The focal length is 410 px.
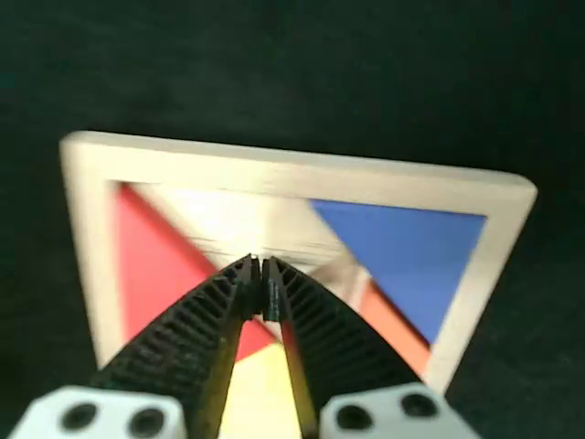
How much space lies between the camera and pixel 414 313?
0.134 meters

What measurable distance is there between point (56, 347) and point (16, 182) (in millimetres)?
69

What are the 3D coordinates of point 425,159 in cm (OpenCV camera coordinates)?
(3.8, -1.5, 11.5)

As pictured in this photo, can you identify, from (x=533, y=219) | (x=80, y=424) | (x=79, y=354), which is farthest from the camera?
(x=79, y=354)

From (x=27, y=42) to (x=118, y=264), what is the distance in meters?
0.066

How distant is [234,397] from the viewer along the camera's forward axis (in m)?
0.156

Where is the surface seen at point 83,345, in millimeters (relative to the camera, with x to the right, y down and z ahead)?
(-76, 49, 156)

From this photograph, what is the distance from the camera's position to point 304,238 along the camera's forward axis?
0.126m

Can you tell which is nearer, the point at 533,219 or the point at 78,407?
the point at 78,407

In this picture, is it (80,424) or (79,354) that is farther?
(79,354)

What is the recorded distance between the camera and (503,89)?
0.104m

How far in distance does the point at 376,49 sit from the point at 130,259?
9.3 centimetres

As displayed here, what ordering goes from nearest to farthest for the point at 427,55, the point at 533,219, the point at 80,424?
1. the point at 80,424
2. the point at 427,55
3. the point at 533,219

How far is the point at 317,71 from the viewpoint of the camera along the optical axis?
10.3 centimetres

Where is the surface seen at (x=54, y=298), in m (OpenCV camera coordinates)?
(-0.081, 0.030, 0.145)

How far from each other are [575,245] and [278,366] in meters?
0.103

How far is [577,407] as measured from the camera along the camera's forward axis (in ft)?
0.543

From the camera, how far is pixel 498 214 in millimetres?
114

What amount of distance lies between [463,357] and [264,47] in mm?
126

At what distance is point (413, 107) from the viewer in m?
0.107

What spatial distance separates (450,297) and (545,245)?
0.032 meters

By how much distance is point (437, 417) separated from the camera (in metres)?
0.074

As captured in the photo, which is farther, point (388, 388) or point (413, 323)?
point (413, 323)
